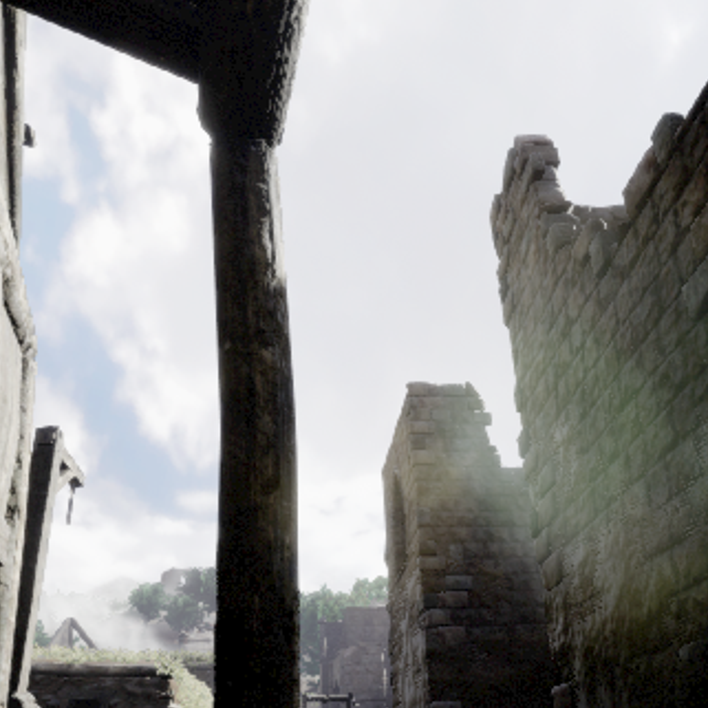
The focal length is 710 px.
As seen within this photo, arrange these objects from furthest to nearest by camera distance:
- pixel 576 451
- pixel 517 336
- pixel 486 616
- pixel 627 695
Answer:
pixel 486 616
pixel 517 336
pixel 576 451
pixel 627 695

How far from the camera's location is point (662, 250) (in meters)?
6.60

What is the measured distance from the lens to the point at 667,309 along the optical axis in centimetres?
642

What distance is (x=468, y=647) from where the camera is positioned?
15.5 meters

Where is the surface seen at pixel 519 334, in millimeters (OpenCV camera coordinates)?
(2680, -278, 11156)

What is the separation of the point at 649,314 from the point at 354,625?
51.9 m

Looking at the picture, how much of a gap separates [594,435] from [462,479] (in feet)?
33.3

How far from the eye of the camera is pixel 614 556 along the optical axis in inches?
281

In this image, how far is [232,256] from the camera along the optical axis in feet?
14.7

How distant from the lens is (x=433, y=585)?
16.2m

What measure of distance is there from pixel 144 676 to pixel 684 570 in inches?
598

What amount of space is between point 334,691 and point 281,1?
51891 mm

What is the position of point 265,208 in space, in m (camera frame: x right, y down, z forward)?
(-0.50, -0.86, 4.70)

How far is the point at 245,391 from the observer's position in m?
4.05

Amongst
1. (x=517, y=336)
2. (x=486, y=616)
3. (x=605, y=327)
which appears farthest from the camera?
(x=486, y=616)

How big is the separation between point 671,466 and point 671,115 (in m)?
3.28

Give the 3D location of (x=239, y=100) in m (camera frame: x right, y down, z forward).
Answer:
(-0.64, -1.47, 4.69)

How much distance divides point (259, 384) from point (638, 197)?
4889 millimetres

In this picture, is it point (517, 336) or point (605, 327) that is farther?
point (517, 336)

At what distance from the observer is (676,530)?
592cm

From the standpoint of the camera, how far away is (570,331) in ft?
29.2
